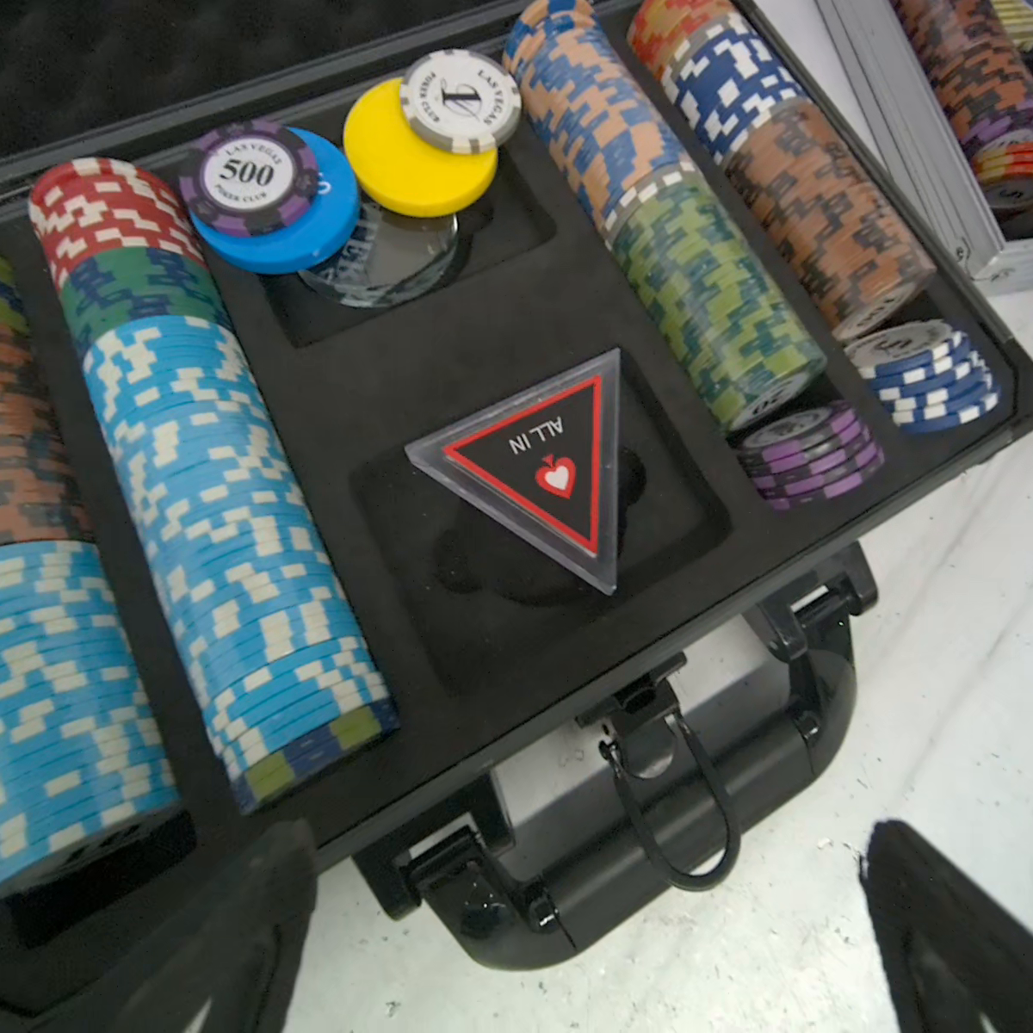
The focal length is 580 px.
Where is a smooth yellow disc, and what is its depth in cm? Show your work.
Pixel: (424, 181)
Edge pixels: (350, 111), (471, 203)
Span in the image = √((471 - 350)² + (203 - 111)²) = 152 px
Actual span ≈ 4.9 cm
Distance = focal length × actual span / span in the image = 580 × 4.9 / 152 = 18.7 cm
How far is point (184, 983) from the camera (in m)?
0.062
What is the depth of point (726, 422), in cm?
17.1
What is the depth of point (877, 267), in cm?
17.6
